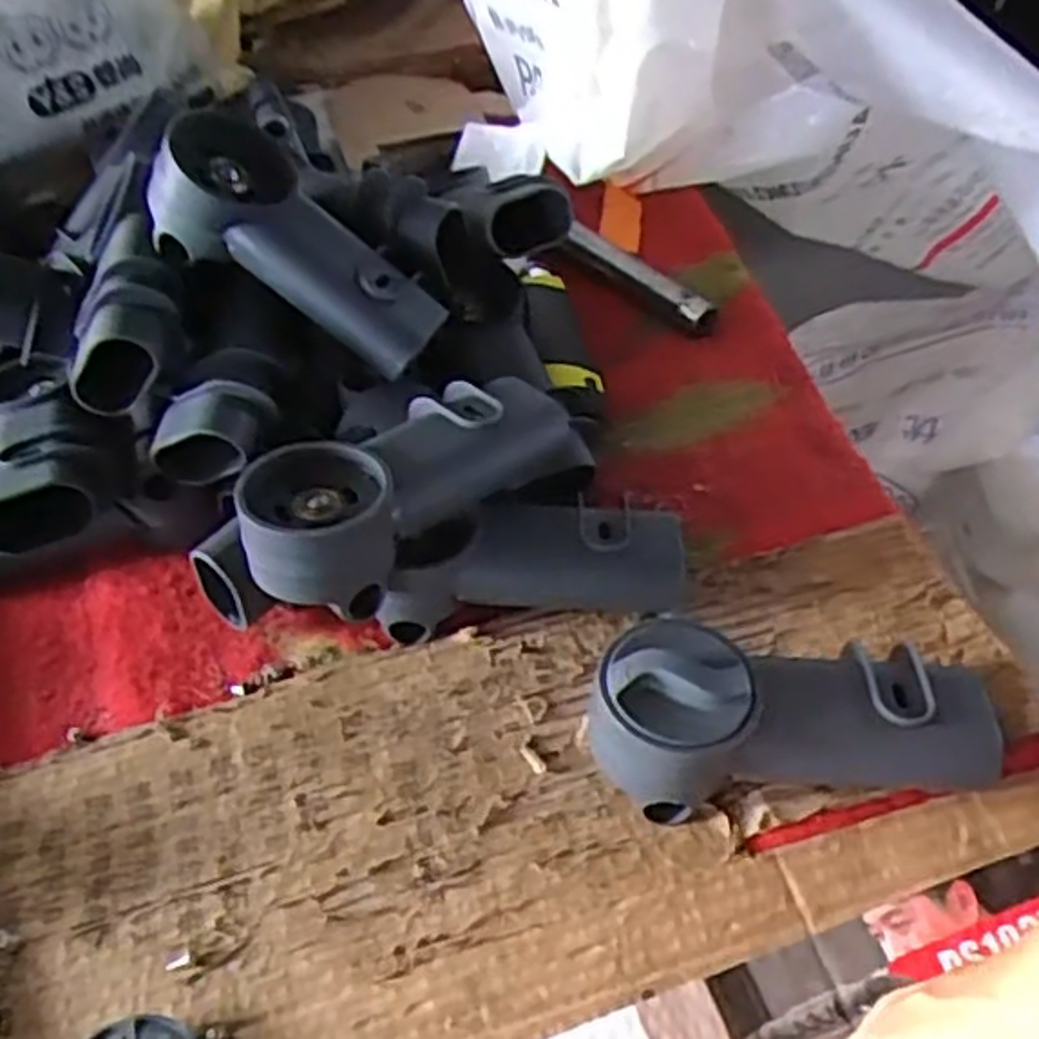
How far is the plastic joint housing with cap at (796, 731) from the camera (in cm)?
43.4
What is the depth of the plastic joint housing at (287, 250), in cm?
53.9
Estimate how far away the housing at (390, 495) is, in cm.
49.5
